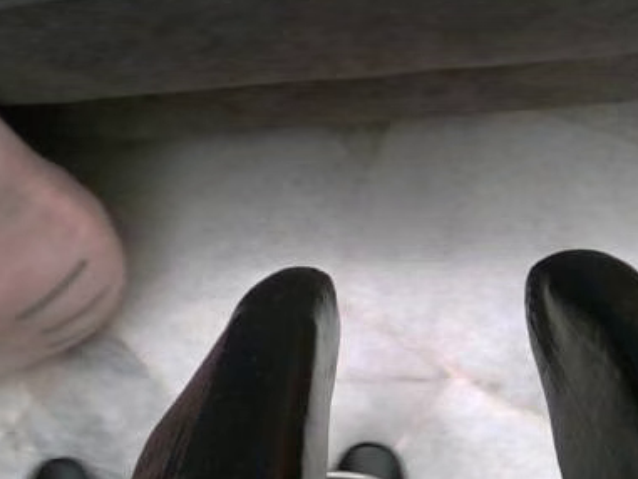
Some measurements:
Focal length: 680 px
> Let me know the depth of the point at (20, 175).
0.483 metres
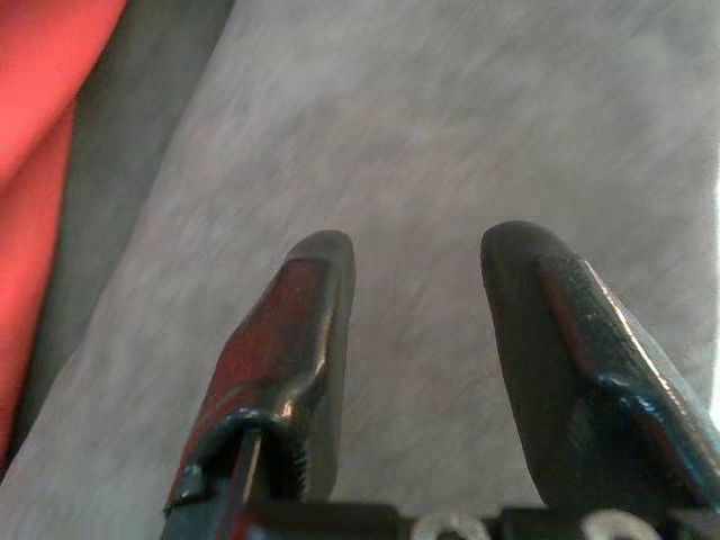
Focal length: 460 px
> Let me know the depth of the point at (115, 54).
0.263 metres
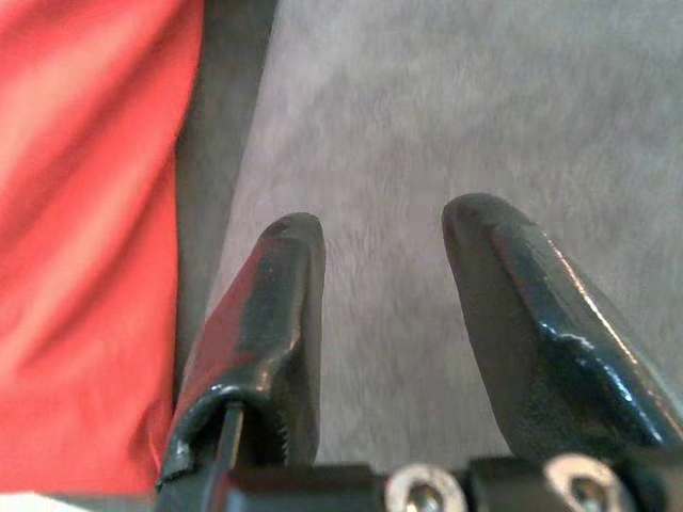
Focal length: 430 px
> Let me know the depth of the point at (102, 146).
0.236 metres
